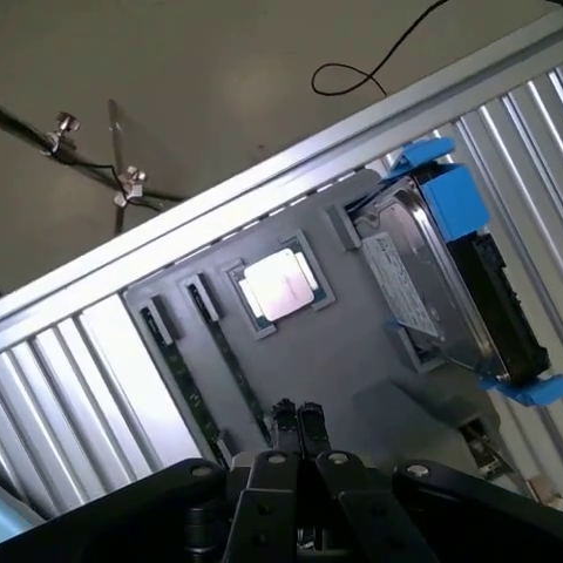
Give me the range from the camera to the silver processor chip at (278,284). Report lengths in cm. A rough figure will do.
Close to 32 centimetres.
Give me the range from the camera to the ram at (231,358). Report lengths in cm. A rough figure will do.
Close to 33 centimetres.
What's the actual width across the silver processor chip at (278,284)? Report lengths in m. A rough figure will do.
My estimate is 0.05 metres.
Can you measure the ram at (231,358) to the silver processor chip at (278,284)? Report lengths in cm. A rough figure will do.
About 6 centimetres.
